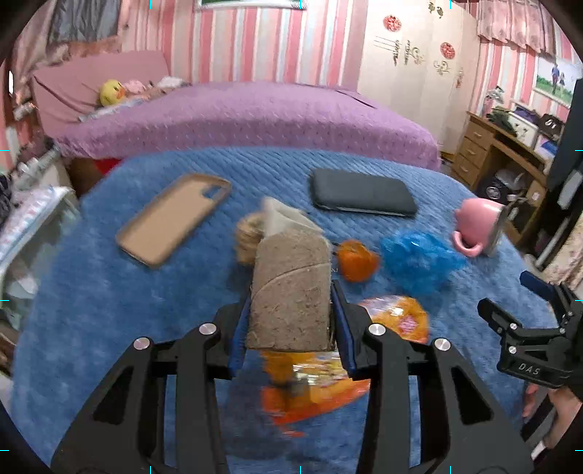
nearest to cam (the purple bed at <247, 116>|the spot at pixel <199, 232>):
The spot at pixel <199, 232>
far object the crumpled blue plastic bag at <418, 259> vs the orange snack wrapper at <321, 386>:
The crumpled blue plastic bag
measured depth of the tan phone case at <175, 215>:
231 mm
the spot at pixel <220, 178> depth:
277 mm
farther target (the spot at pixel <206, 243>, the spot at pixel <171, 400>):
The spot at pixel <206, 243>
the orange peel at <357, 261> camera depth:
187 mm
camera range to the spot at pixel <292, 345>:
89 mm
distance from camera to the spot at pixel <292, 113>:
822 mm
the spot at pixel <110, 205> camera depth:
231 mm
